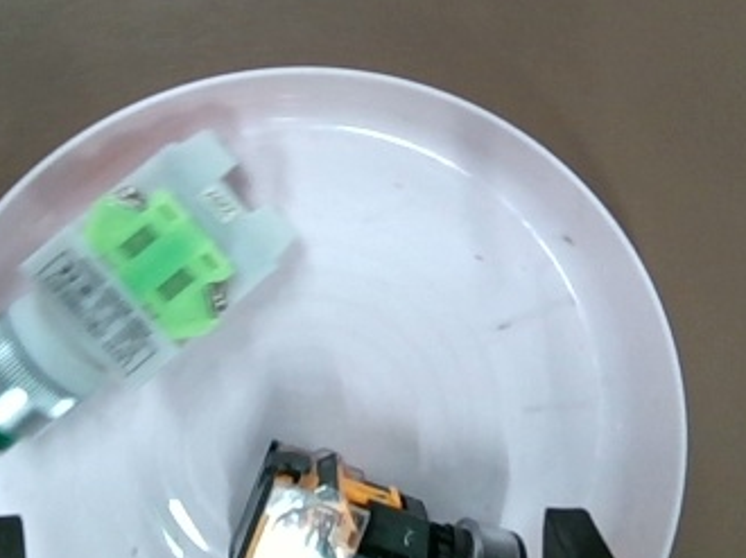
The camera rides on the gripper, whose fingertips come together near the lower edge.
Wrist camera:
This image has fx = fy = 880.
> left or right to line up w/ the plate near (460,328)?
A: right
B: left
A: right
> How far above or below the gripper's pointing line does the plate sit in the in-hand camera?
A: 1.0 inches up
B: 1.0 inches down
A: 1.0 inches up
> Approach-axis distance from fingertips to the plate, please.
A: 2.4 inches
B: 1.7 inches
A: 2.4 inches
